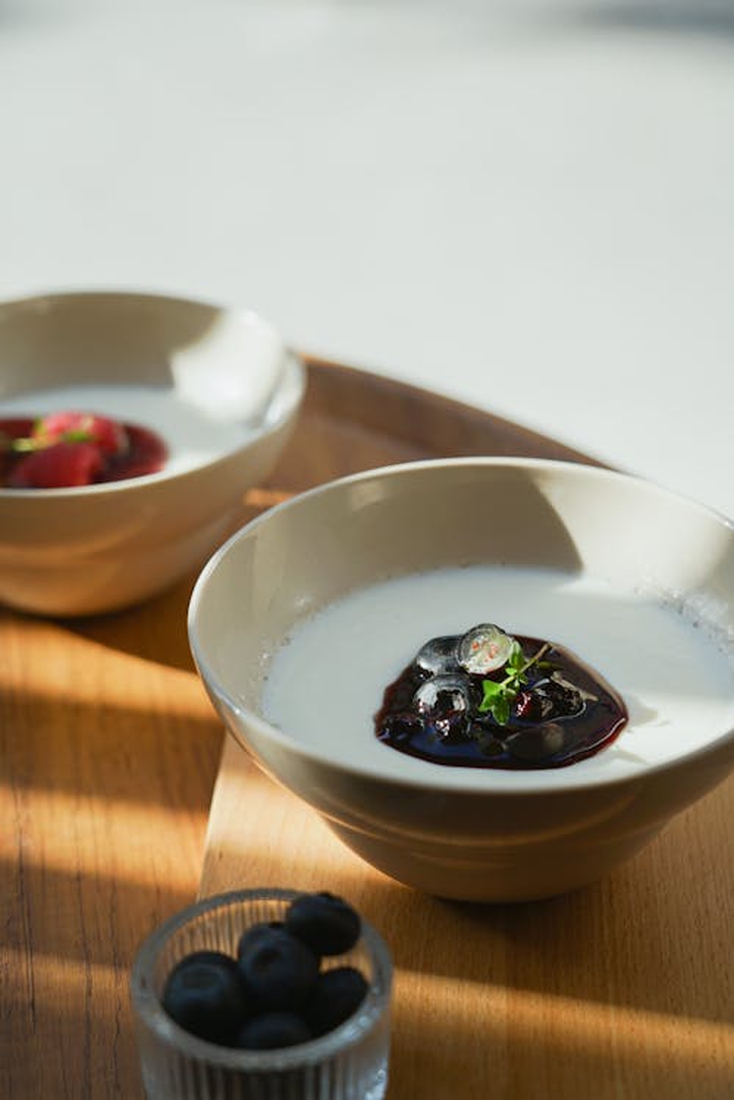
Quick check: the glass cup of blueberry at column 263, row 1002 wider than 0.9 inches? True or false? true
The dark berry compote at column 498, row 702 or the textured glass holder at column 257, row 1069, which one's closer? the textured glass holder
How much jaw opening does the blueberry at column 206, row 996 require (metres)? 0.017 metres
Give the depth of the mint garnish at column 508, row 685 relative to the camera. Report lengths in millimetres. 547 millimetres
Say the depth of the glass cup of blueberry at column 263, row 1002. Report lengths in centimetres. 47.6 centimetres
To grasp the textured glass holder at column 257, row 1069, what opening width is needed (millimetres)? 56 millimetres
